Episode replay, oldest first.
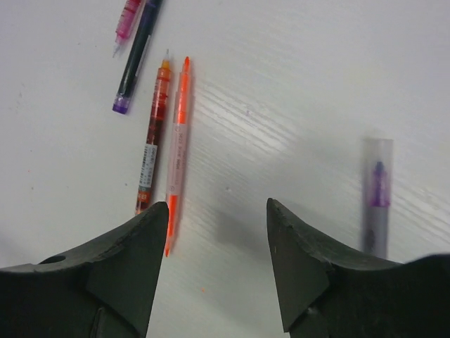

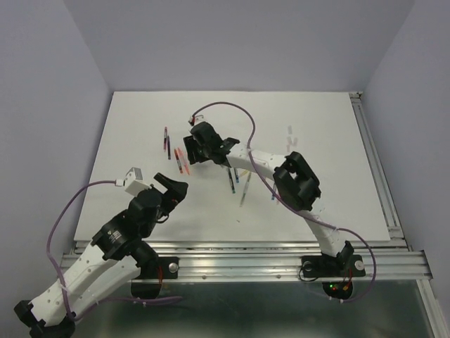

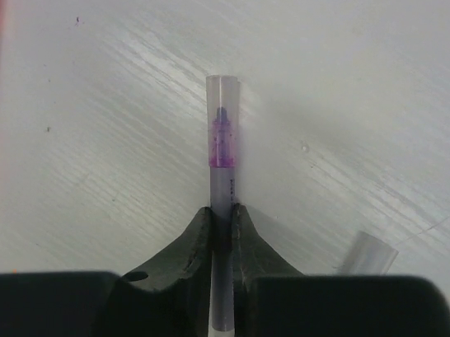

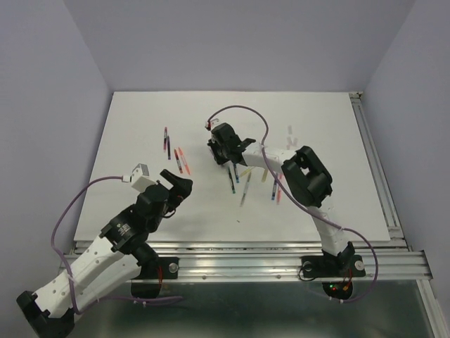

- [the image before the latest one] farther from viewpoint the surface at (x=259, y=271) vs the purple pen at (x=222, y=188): the purple pen at (x=222, y=188)
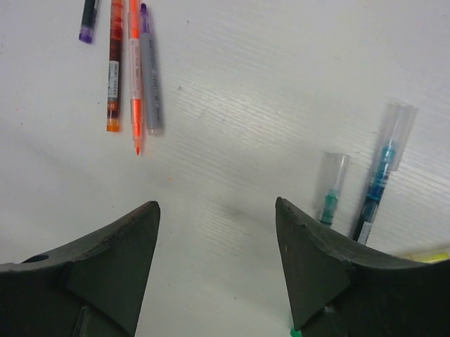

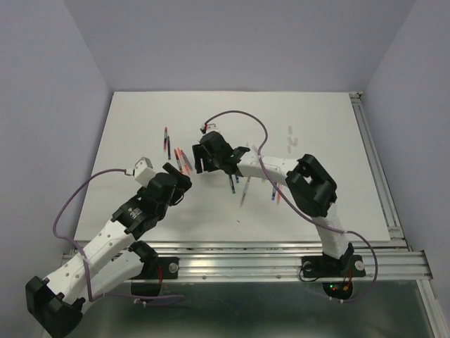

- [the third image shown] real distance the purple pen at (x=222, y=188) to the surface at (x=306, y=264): 0.05 meters
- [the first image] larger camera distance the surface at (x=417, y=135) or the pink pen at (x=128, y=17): the pink pen at (x=128, y=17)
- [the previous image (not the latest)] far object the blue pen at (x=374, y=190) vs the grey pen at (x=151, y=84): the grey pen
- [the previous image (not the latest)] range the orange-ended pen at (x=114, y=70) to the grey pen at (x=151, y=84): 0.04 meters
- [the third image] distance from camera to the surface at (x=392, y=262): 0.14 meters
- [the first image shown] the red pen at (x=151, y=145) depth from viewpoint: 0.19 meters
